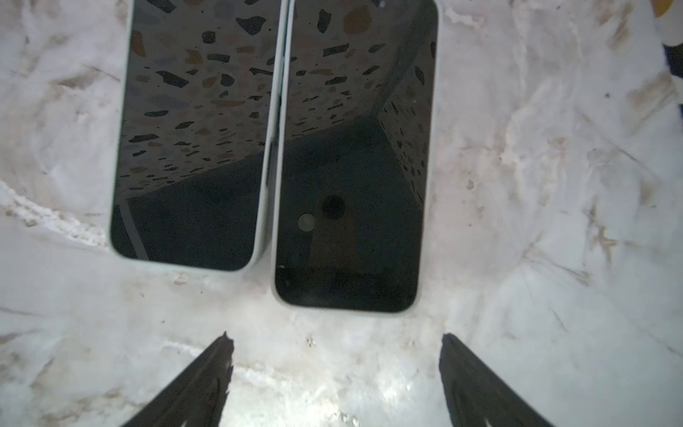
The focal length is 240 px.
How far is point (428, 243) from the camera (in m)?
0.126
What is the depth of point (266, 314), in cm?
12.4
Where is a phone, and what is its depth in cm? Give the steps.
Location: (361, 48)
Edges: (279, 148), (428, 157)
Size in the image = sqrt((428 - 279)^2 + (157 - 148)^2) = 149 px
True size: about 7.2 cm
Distance = focal length * true size / size in the image = 240 * 7.2 / 149 = 11.6 cm
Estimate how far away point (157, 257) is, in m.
0.114
